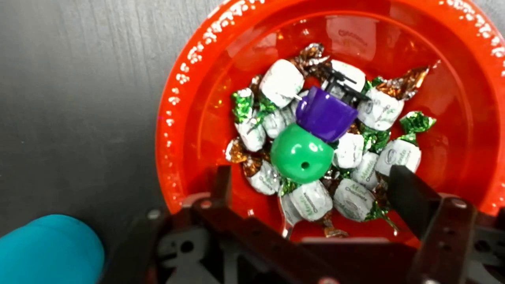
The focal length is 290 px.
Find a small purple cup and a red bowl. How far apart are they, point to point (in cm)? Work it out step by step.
Small purple cup: at (327, 116), depth ~ 14.5 cm
Red bowl: at (205, 130), depth ~ 15.4 cm
Difference across the image ~ 6.3 cm
Depth difference = 15.4 - 14.5 = 0.9 cm
Distance = sqrt(difference across the image**2 + depth difference**2) = sqrt(6.3**2 + 0.9**2) = 6.4 cm
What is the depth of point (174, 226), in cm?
11.0
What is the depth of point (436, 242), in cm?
8.6
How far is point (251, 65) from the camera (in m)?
0.154
